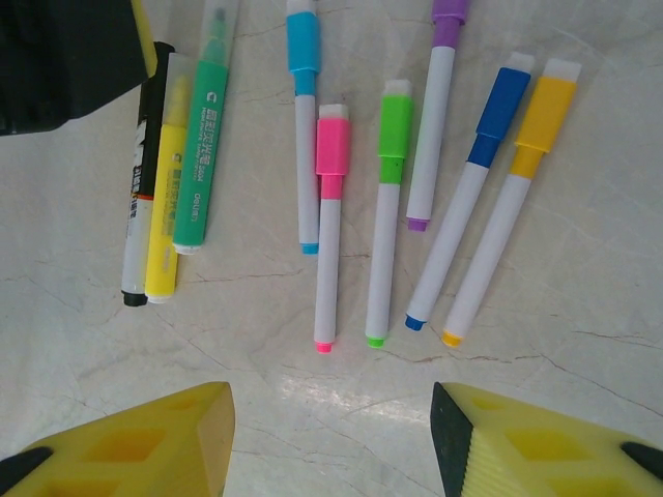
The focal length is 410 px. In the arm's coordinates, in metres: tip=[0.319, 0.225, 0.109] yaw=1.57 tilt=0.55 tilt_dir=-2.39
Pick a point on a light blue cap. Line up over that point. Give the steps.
Light blue cap: at (304, 47)
Going straight down, the gripper lands at: (413, 318)
Gap right in the picture ≈ -0.046 m
Gap up in the picture ≈ 0.119 m
Picture right, in the arm's axes = (cos(yaw), sin(yaw)) = (cos(1.57), sin(1.57)) = (0.001, 1.000)
Picture up, in the arm's axes = (-sin(yaw), cos(yaw)) = (-1.000, 0.001)
Move = gap right × picture right + gap up × picture up = -0.046 × (0.001, 1.000) + 0.119 × (-1.000, 0.001) = (-0.119, -0.046) m
Target = tip + move = (0.319, 0.225) + (-0.119, -0.046) = (0.200, 0.179) m
Distance to move = √((-0.119)² + (-0.046)²) = 0.128 m
Lined up already (within 0.02 m)? 0.128 ≥ 0.02, so no
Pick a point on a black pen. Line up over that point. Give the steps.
Black pen: at (140, 206)
Going straight down, the gripper lands at: (413, 318)
Gap right in the picture ≈ -0.147 m
Gap up in the picture ≈ 0.052 m
Picture right, in the arm's axes = (cos(yaw), sin(yaw)) = (cos(1.57), sin(1.57)) = (0.001, 1.000)
Picture up, in the arm's axes = (-sin(yaw), cos(yaw)) = (-1.000, 0.001)
Move = gap right × picture right + gap up × picture up = -0.147 × (0.001, 1.000) + 0.052 × (-1.000, 0.001) = (-0.052, -0.147) m
Target = tip + move = (0.319, 0.225) + (-0.052, -0.147) = (0.267, 0.078) m
Distance to move = √((-0.052)² + (-0.147)²) = 0.156 m
Lined up already (within 0.02 m)? 0.156 ≥ 0.02, so no
